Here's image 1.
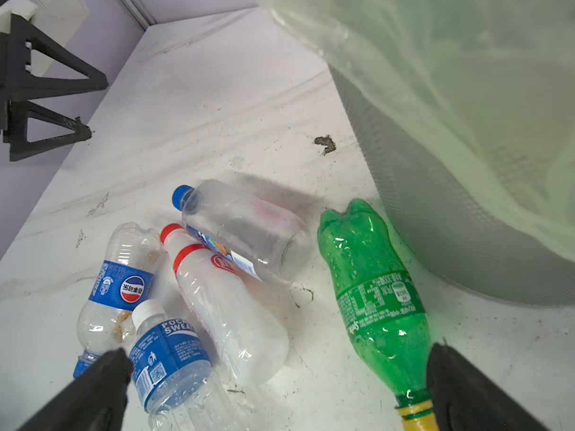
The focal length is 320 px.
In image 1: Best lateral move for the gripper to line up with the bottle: right.
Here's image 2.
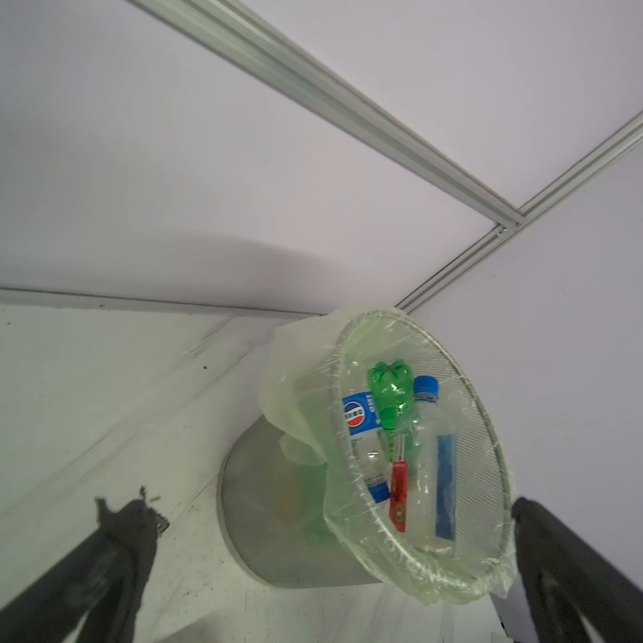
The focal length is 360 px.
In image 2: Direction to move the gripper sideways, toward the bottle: right.
